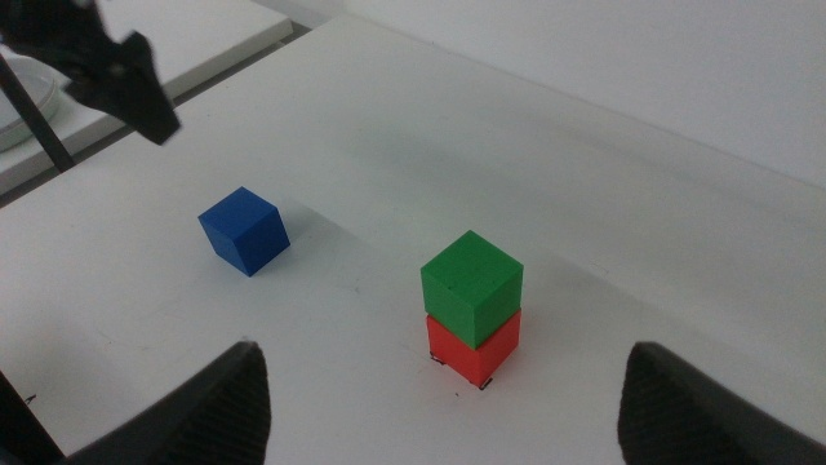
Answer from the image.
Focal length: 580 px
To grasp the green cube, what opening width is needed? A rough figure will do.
Close to 7 cm.
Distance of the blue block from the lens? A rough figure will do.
Close to 52 cm.
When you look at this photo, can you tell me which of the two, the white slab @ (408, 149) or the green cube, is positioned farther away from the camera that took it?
The farther one is the white slab.
